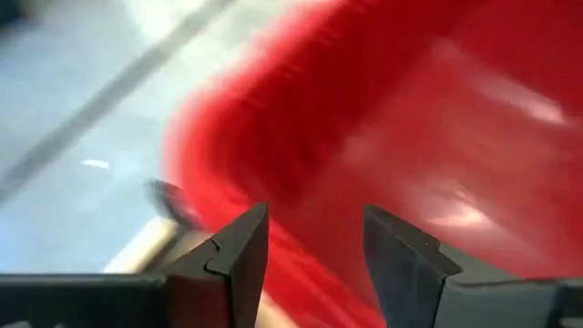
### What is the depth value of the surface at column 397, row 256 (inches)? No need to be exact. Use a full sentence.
From the viewpoint of this photo, the surface at column 397, row 256 is 3 inches away.

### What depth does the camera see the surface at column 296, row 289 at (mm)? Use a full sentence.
In this image, the depth of the surface at column 296, row 289 is roughly 162 millimetres.

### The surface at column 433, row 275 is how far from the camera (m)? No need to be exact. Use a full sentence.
Looking through the camera, the surface at column 433, row 275 is about 0.06 metres away.

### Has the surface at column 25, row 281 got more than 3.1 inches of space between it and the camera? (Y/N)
N.

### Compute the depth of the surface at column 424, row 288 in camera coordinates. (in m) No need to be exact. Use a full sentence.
The z-distance from the camera to the surface at column 424, row 288 is 0.07 metres.

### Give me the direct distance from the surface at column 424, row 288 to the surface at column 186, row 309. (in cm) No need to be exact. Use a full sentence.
The surface at column 424, row 288 and the surface at column 186, row 309 sit about 5 centimetres from each other.

